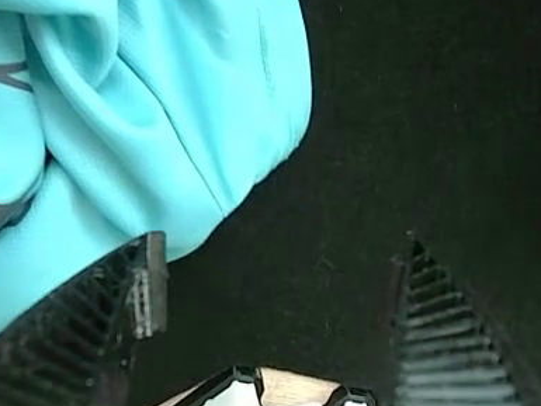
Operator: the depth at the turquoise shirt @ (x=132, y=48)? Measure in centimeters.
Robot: ~19.6 centimeters
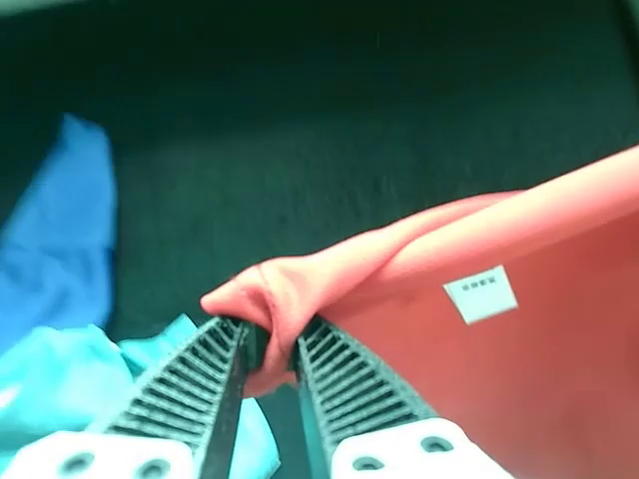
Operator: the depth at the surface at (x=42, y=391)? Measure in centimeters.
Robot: ~27.7 centimeters
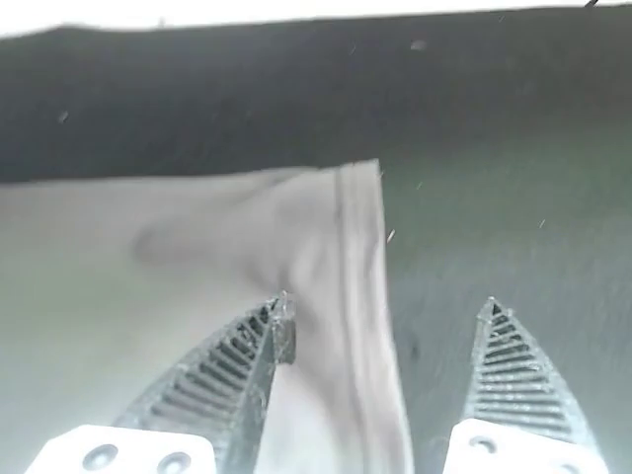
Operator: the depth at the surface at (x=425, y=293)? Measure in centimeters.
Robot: ~22.5 centimeters
